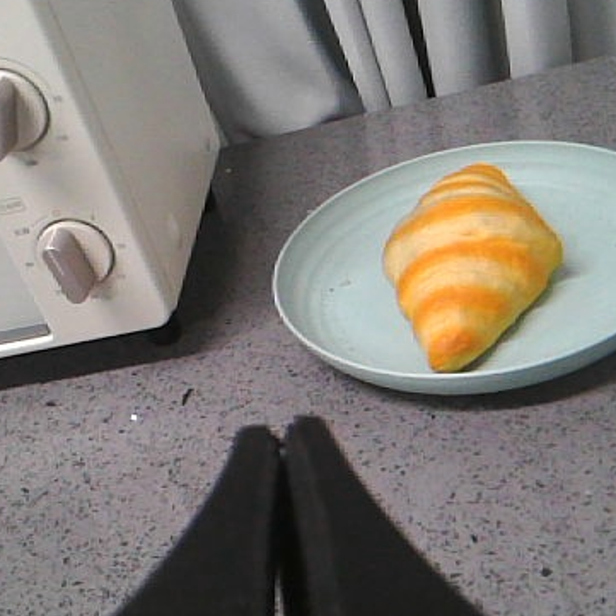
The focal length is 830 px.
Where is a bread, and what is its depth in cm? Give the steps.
Location: (468, 261)
Edge pixels: (408, 319), (527, 201)
Size in the image = √((527 - 408)² + (319 - 201)²) = 168 px
True size ≈ 7.8 cm
Distance = focal length × true size / size in the image = 830 × 7.8 / 168 = 38.5 cm
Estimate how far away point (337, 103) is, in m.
0.66
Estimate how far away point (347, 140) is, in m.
0.61
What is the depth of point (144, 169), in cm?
42.4
